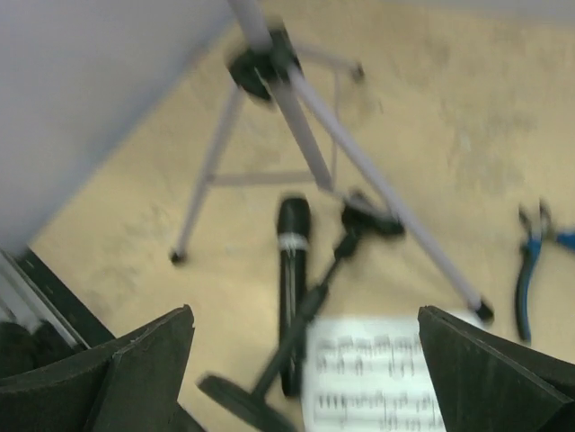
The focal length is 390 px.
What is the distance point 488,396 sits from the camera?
8.7 centimetres

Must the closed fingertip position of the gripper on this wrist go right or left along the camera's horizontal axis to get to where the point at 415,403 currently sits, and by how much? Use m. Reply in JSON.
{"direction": "right", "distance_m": 0.120}

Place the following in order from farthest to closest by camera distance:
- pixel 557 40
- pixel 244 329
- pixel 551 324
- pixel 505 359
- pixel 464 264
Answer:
pixel 557 40 > pixel 244 329 > pixel 464 264 > pixel 551 324 > pixel 505 359

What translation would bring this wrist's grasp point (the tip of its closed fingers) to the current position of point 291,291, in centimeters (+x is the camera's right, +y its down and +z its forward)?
(-0.2, 4.7, 29.7)

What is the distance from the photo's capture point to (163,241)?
0.58 m

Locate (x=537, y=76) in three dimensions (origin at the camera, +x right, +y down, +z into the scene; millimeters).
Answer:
(341, -190, 508)

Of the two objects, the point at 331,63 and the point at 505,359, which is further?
the point at 331,63

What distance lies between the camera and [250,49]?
0.31 meters

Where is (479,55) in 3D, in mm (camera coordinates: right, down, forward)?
(283, -236, 557)

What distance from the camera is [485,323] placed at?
387 millimetres

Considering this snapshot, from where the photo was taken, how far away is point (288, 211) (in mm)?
486

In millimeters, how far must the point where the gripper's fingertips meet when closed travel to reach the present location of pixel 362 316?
307

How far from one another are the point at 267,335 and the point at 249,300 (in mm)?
52

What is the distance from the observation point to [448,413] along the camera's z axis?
0.11 metres

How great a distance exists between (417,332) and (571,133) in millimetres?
311

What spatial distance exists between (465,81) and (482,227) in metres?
0.23

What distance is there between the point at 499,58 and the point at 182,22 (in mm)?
558

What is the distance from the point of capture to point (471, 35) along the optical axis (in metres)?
0.58

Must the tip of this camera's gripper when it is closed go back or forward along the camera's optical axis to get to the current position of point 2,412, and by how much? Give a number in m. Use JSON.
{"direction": "back", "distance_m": 0.088}

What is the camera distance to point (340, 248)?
44.3 centimetres

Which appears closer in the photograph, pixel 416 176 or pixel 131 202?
pixel 416 176

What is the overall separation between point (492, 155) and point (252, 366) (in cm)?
38.9

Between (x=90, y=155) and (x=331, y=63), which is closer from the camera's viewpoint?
(x=331, y=63)

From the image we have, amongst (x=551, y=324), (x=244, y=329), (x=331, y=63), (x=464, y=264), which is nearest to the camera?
(x=551, y=324)

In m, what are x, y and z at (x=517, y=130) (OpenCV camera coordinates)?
(0.294, -0.108, 0.479)

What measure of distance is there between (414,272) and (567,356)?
16.5cm

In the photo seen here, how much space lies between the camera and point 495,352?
88 millimetres
